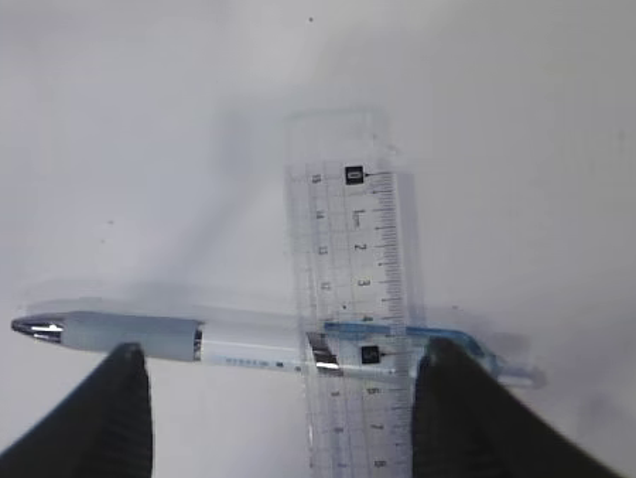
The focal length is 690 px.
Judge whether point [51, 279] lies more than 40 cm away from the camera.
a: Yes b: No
b
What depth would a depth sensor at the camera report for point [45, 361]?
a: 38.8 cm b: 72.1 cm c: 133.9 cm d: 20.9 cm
d
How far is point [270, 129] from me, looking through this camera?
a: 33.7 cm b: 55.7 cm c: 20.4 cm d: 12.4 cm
c
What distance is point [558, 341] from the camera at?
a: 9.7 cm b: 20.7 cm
b
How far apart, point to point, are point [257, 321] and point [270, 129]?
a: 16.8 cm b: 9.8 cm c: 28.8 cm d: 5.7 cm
d
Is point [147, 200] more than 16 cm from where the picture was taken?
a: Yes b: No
a
